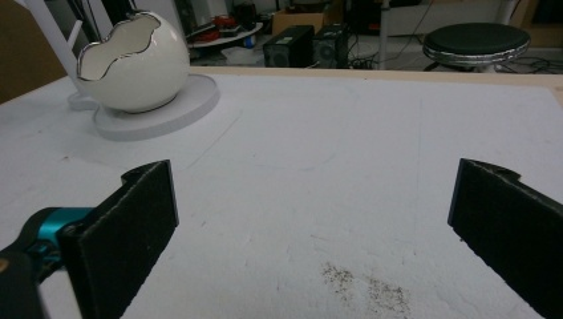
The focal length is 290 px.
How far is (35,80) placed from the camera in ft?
3.125

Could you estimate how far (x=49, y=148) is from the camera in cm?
35.5

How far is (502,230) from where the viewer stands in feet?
0.235

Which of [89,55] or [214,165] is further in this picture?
[89,55]

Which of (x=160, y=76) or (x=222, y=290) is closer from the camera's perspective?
(x=222, y=290)

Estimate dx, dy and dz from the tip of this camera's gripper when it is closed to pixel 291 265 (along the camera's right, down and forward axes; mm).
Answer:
(-2, 58, 70)

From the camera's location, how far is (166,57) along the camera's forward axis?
0.325 metres

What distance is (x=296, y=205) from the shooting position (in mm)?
223

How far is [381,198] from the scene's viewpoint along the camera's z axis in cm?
21.5

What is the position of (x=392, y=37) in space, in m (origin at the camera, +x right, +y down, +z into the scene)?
(0.953, -1.042, 2.442)

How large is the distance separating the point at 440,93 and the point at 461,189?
284 mm

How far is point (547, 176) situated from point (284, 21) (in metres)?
2.541

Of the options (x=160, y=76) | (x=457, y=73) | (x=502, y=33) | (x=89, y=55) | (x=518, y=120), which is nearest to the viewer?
(x=518, y=120)

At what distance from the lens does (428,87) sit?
342 mm

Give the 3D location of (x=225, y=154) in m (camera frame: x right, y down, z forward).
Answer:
(-0.056, -0.005, 0.291)

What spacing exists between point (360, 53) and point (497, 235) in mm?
2488

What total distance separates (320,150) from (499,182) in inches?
8.00

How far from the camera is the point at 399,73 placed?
16.99 inches

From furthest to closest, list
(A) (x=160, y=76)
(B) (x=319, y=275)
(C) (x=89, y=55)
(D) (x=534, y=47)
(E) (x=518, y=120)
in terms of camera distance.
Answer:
1. (D) (x=534, y=47)
2. (C) (x=89, y=55)
3. (A) (x=160, y=76)
4. (E) (x=518, y=120)
5. (B) (x=319, y=275)

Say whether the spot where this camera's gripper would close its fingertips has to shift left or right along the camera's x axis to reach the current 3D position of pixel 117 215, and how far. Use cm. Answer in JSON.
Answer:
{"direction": "left", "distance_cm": 4.4}

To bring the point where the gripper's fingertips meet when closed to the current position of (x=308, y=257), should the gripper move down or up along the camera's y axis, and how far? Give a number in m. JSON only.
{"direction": "down", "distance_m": 0.054}

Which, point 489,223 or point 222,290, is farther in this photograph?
point 222,290

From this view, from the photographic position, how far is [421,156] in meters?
0.246

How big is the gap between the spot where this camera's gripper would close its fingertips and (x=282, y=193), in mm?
125

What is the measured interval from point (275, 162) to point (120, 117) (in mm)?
229

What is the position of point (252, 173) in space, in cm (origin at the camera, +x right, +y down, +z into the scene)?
(-2.5, 1.2, 26.1)

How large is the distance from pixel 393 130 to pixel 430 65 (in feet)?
3.129
